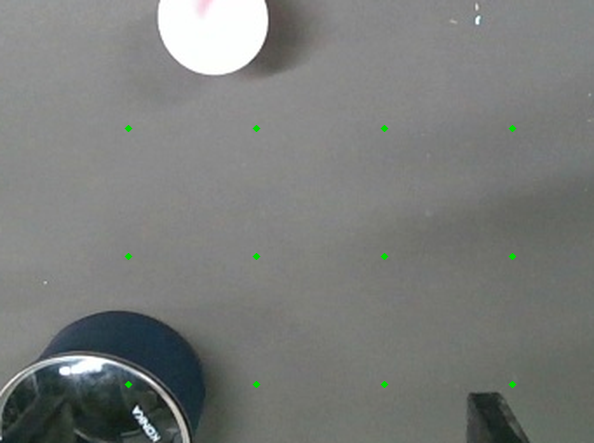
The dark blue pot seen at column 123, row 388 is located 16.8 inches from the end effector's fingertips.
